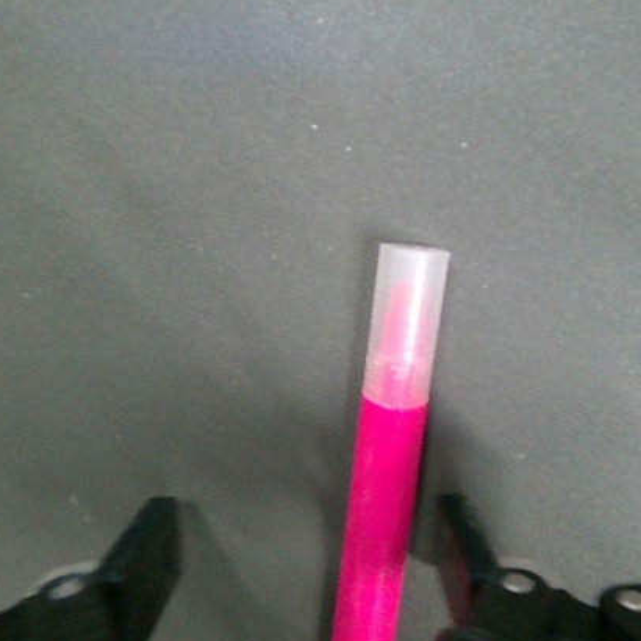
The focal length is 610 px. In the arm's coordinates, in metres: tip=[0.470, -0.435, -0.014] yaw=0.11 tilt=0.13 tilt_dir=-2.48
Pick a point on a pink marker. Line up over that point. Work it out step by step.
Pink marker: at (390, 469)
Spot straight below the gripper: (307, 548)
Offset right in the picture ≈ 0.024 m
Offset up in the picture ≈ 0.031 m
Picture right, in the arm's axes = (cos(yaw), sin(yaw)) = (cos(0.11), sin(0.11)) = (0.994, 0.110)
Picture up, in the arm's axes = (-sin(yaw), cos(yaw)) = (-0.110, 0.994)
Move = offset right × picture right + offset up × picture up = 0.024 × (0.994, 0.110) + 0.031 × (-0.110, 0.994) = (0.020, 0.033) m
New position = tip + move = (0.470, -0.435) + (0.020, 0.033) = (0.490, -0.402) m
Length of the move = √(0.020² + 0.033²) = 0.039 m
Lined up before the move (within 0.02 m)? 0.039 ≥ 0.02, so no
